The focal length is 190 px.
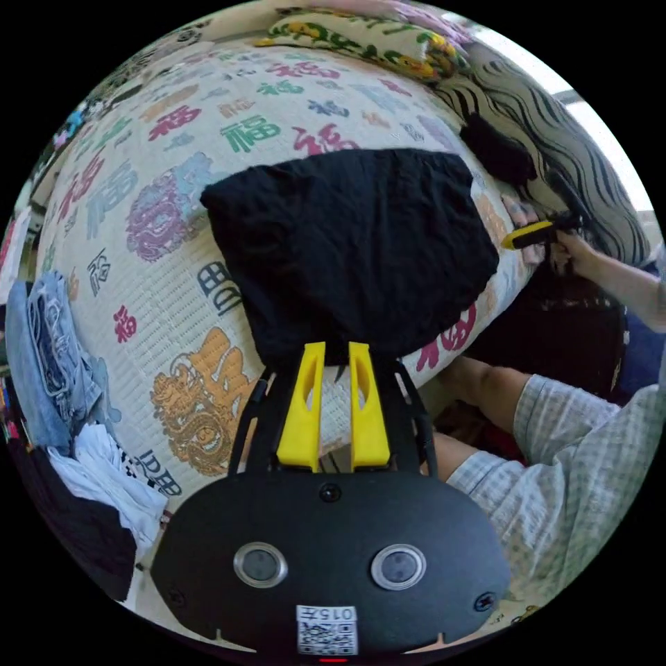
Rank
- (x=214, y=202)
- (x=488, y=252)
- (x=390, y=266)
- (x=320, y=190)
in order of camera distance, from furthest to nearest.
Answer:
1. (x=488, y=252)
2. (x=390, y=266)
3. (x=320, y=190)
4. (x=214, y=202)

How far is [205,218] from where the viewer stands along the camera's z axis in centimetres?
20.0

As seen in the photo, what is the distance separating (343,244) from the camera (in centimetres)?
24.2

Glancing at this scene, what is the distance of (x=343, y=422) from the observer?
262 millimetres

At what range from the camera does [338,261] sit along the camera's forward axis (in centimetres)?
24.0

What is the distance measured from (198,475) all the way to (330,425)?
0.22 meters

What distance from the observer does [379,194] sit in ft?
0.84

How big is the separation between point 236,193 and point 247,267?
95 millimetres

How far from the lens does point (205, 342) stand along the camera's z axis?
0.22m

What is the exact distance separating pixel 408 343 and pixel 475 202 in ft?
1.43

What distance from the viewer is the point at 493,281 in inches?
13.97

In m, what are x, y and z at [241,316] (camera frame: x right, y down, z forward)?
(-0.119, -0.030, 0.227)

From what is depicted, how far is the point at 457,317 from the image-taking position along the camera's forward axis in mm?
309

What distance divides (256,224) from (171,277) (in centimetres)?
13.6

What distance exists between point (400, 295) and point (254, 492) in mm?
277

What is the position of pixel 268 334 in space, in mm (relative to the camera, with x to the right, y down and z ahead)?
(-79, -7, 223)

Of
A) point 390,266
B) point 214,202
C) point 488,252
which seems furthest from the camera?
point 488,252

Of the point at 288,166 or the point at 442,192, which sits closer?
the point at 288,166

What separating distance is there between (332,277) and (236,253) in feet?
0.41

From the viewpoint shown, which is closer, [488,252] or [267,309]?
[267,309]

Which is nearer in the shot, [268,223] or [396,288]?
[268,223]

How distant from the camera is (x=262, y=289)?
22.0 cm

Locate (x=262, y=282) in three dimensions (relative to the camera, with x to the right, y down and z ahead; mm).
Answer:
(-88, -69, 220)
